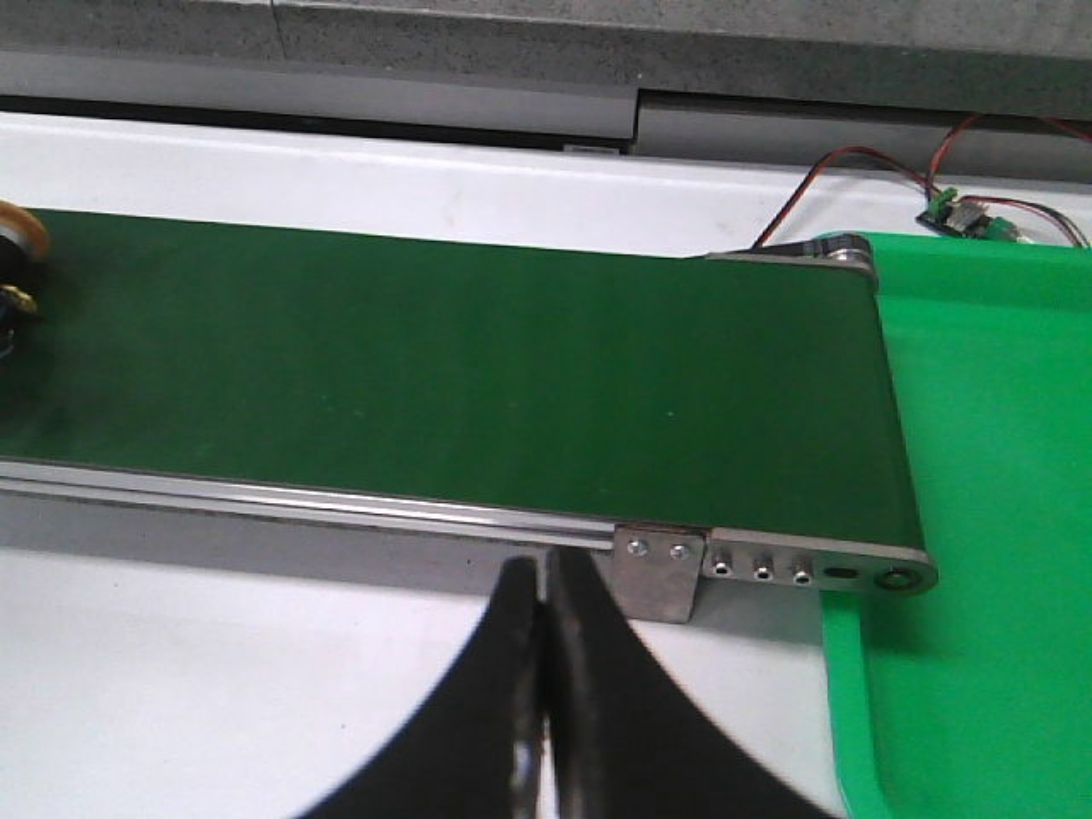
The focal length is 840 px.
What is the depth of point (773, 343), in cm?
36.0
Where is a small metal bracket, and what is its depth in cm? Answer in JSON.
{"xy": [657, 558], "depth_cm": 31.2}
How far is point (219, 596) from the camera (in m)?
0.36
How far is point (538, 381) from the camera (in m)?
0.35
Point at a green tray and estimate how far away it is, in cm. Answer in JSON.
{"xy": [961, 683], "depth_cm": 32.9}
